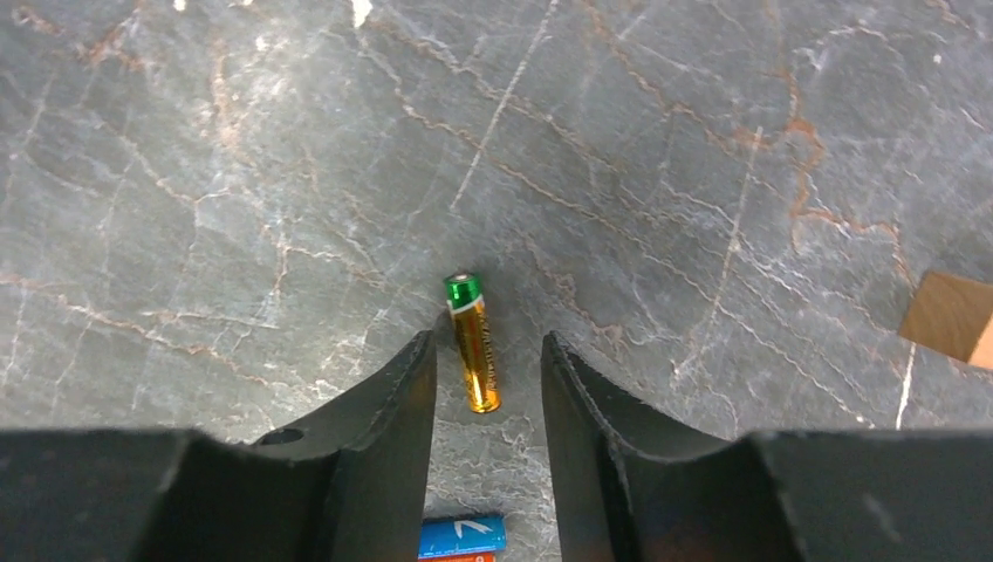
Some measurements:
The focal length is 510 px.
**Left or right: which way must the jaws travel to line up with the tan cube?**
right

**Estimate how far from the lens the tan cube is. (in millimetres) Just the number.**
160

